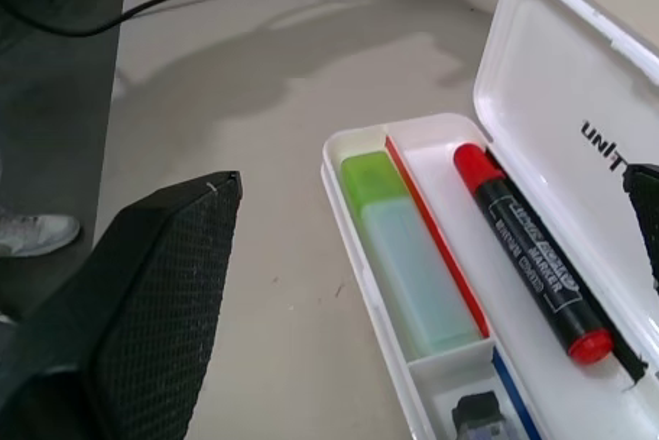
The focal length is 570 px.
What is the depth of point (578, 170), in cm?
25.7
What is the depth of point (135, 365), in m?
0.061
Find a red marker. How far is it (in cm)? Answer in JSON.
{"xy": [544, 267], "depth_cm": 24.6}
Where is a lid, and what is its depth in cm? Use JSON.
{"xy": [575, 103], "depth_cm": 25.5}
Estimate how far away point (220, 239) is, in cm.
9.0
